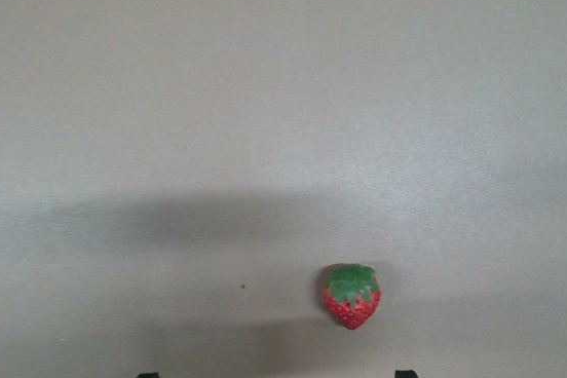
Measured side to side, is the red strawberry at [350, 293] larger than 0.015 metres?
Yes
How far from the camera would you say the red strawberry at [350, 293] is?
About 21.6 centimetres.
